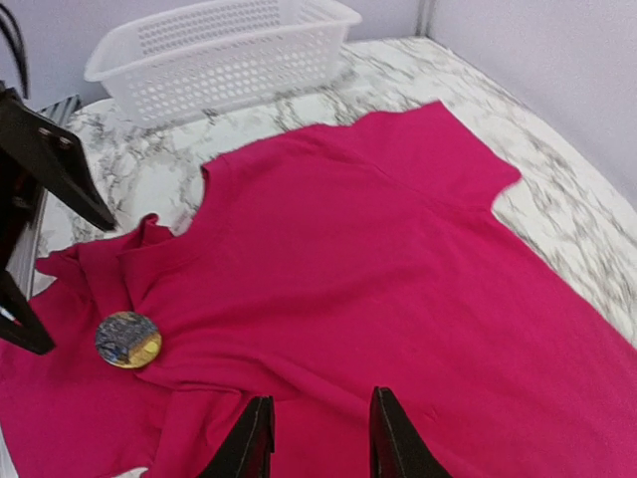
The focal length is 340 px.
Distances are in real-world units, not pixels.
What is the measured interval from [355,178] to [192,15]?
42.7 cm

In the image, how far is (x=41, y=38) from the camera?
1.300ft

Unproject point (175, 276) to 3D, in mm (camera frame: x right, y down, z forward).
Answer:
(-107, 31, 257)

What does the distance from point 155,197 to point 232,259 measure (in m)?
0.122

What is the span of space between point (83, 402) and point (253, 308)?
0.502ft

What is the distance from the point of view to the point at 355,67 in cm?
50.2

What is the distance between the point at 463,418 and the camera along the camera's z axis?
19.5 centimetres

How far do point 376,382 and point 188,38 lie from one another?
0.583 m

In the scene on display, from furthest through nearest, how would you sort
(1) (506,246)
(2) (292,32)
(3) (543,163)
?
(3) (543,163) > (2) (292,32) > (1) (506,246)

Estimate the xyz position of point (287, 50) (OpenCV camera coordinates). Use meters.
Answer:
(-0.028, -0.224, 0.371)

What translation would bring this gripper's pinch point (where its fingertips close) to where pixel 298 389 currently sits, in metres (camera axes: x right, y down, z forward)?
(-0.009, 0.048, 0.116)

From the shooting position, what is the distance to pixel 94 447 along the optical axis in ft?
0.575

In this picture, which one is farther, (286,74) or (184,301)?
(286,74)

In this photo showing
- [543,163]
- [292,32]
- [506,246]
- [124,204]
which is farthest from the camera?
[543,163]

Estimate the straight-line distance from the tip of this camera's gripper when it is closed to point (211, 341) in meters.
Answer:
0.140

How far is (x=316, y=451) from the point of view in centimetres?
18.6

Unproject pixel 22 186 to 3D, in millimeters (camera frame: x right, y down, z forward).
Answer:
(-180, -31, 160)

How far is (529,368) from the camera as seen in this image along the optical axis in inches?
8.38

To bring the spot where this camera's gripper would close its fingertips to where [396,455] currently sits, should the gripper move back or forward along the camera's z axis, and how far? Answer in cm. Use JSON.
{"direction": "back", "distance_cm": 3.2}

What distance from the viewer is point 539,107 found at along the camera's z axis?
1.500 feet

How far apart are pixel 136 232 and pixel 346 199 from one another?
18.9cm

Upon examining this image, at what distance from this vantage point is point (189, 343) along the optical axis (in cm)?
20.8

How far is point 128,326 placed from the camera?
0.195 metres

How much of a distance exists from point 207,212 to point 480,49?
59.2cm

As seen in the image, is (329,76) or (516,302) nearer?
(516,302)

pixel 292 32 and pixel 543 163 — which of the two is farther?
pixel 543 163

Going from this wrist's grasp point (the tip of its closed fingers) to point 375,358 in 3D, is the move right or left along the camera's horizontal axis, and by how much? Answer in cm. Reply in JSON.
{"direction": "right", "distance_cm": 4.4}
